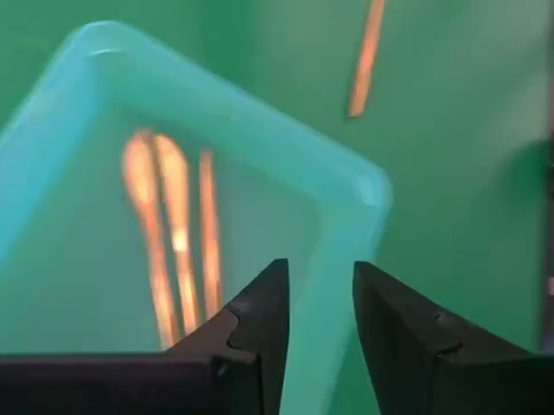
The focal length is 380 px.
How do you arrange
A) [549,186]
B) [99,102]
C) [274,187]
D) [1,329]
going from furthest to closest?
[549,186]
[274,187]
[99,102]
[1,329]

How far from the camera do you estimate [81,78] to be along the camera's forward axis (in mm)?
203

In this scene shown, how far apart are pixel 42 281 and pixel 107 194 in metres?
0.062

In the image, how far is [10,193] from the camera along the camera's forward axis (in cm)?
19.6

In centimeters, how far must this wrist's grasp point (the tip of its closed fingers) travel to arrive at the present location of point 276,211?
16.4

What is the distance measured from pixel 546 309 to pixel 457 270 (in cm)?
11.5

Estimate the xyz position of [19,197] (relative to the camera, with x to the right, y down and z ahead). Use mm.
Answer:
(-141, -5, 207)

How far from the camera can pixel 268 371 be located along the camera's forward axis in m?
0.068

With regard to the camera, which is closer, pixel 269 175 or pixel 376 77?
pixel 269 175

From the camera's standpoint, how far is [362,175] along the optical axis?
0.758 feet

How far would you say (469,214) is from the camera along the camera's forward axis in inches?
13.22

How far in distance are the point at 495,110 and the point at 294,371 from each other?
1.063ft

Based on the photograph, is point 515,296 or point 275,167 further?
point 515,296

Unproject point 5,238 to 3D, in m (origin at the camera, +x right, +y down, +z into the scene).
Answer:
(-0.153, 0.017, 0.212)

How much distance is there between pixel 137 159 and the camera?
24.4 centimetres

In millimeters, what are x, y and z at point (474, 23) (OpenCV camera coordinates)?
(211, -196, 390)

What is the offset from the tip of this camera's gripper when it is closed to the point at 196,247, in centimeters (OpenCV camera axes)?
(-6.6, 0.6, 13.8)

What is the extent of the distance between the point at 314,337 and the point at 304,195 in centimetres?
10.2

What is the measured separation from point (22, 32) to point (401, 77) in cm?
29.1

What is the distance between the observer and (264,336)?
6.4 cm

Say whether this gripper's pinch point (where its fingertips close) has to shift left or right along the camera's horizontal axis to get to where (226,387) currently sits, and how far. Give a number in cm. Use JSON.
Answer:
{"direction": "left", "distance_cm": 1.9}

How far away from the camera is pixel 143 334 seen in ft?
0.743

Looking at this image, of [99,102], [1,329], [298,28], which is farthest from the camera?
[298,28]

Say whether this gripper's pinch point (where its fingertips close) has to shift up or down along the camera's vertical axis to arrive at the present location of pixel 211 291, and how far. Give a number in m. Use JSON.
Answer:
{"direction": "down", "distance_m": 0.034}

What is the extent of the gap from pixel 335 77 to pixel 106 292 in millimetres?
237

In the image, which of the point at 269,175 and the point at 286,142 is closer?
the point at 286,142

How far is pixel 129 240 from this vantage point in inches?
9.23
